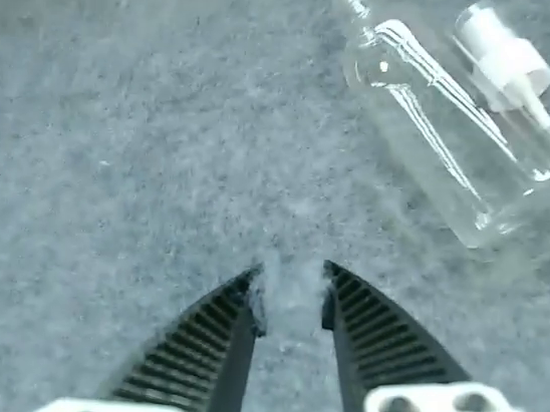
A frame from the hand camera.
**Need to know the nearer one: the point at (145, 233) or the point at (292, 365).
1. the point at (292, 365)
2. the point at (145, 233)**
1

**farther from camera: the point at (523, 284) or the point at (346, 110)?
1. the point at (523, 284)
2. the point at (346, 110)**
2

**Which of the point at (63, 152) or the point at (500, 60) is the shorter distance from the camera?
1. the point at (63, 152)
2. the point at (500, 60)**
2

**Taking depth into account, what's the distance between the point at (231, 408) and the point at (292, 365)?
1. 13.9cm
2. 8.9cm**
2

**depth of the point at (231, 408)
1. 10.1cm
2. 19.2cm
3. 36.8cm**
1

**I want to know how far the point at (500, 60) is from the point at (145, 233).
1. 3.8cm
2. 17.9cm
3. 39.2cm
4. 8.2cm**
2

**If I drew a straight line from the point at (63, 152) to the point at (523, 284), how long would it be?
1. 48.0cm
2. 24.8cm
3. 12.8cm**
2

